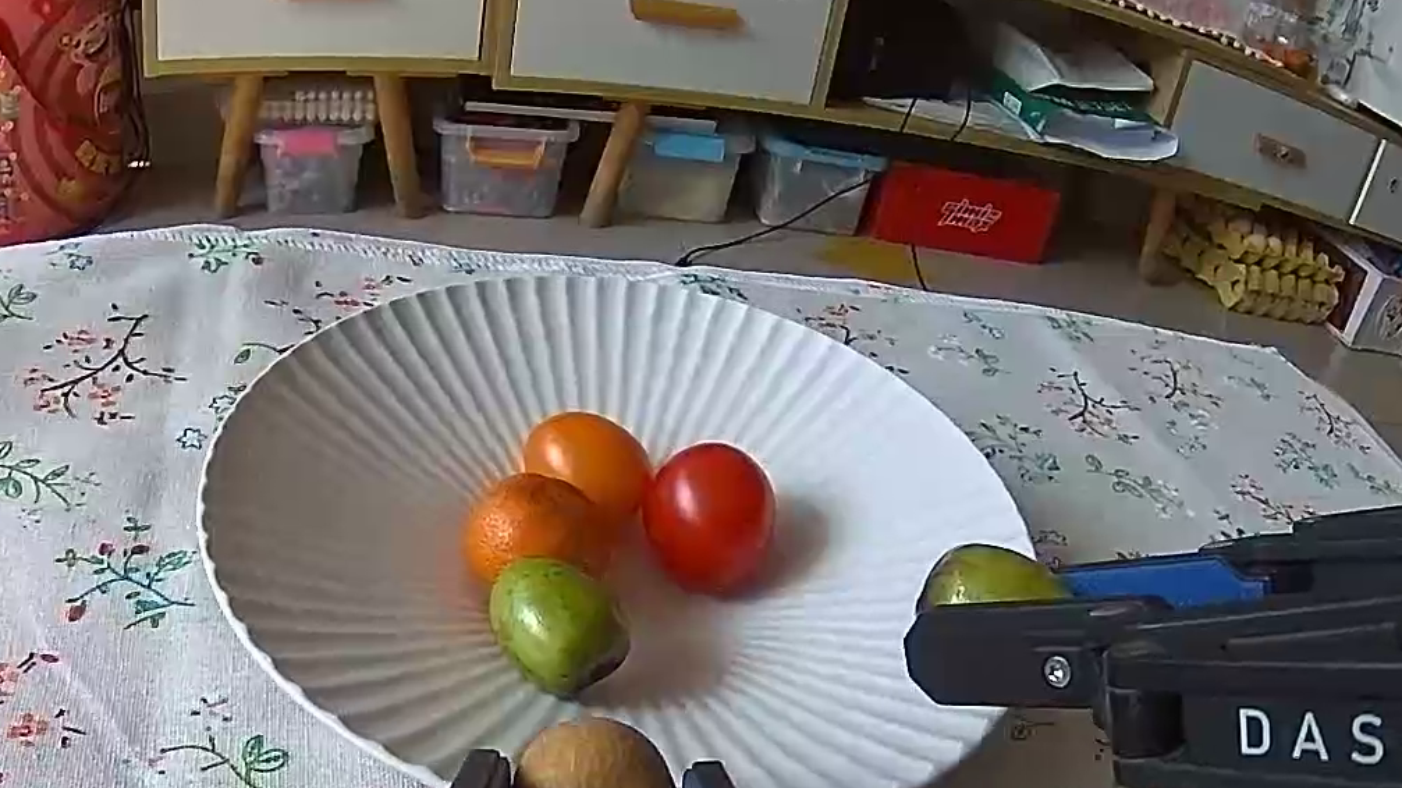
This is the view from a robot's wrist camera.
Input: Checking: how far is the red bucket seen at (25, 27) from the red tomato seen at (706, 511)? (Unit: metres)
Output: roughly 1.062 metres
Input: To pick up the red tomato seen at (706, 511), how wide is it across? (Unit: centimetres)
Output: roughly 3.5 centimetres
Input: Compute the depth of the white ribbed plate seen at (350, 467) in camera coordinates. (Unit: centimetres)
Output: roughly 26.9 centimetres
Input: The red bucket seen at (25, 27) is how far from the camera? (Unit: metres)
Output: roughly 0.901 metres
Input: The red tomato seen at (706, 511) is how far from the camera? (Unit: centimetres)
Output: roughly 26.4 centimetres
